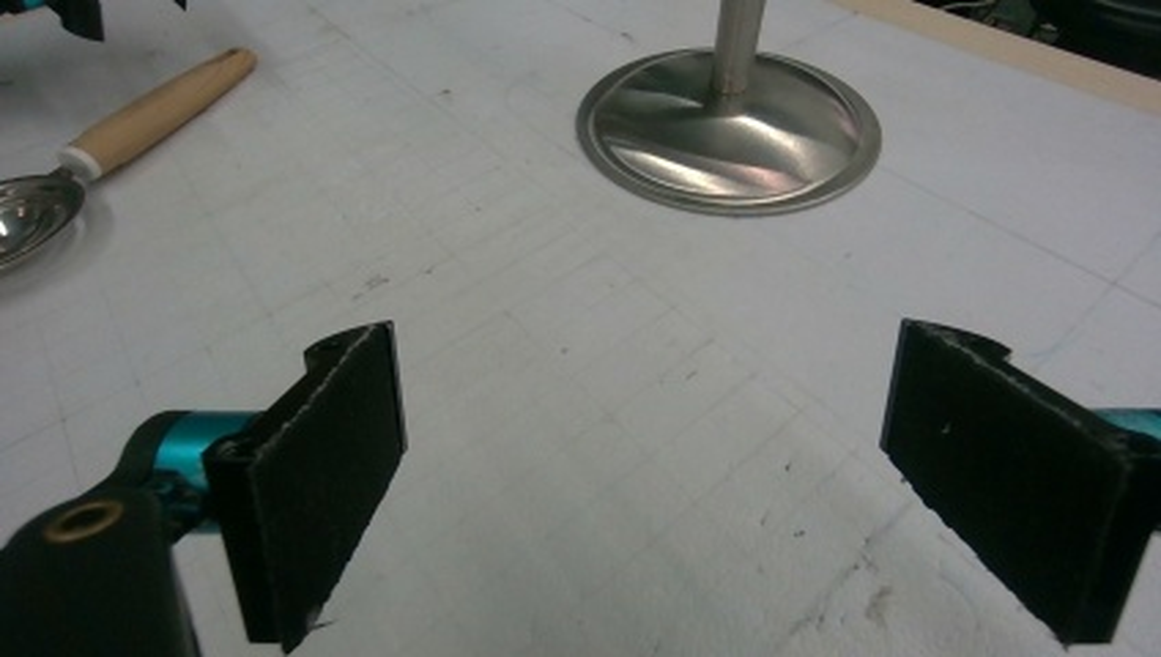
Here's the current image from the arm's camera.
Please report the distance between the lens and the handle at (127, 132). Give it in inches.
11.4 in
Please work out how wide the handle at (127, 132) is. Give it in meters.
0.023 m
